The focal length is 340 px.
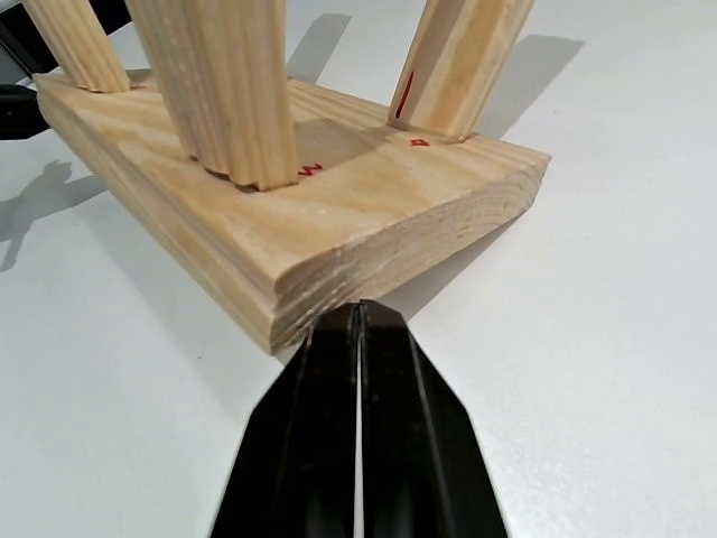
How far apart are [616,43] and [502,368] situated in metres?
0.231

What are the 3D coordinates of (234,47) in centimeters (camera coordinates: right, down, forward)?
(-2.9, -5.5, 7.8)

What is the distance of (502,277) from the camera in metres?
0.143

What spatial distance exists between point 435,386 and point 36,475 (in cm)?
18.4

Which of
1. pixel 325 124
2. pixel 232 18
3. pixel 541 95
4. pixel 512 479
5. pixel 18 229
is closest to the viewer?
pixel 232 18

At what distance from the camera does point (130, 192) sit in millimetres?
129

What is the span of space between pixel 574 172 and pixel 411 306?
10.5 centimetres

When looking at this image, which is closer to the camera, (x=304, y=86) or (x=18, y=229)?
(x=304, y=86)

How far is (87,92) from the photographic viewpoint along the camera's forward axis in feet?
0.567

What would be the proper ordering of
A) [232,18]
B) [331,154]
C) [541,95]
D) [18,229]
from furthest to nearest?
[18,229] → [541,95] → [331,154] → [232,18]

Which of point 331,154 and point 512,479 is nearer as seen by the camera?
point 512,479

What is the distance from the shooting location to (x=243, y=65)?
8.1 cm

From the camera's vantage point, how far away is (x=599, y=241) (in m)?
0.142

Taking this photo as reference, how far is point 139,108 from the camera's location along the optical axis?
0.518 ft

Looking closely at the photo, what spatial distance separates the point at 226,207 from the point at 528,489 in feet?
0.401

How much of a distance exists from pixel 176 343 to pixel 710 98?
0.297 meters

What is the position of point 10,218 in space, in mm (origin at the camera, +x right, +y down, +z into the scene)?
(-288, -58, 277)

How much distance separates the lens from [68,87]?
176mm

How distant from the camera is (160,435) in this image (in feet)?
0.463

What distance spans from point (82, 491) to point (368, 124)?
0.198 metres

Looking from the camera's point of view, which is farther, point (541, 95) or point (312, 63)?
point (312, 63)

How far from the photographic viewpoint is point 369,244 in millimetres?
94

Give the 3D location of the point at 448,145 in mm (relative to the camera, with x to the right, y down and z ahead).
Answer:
(39, -62, 147)
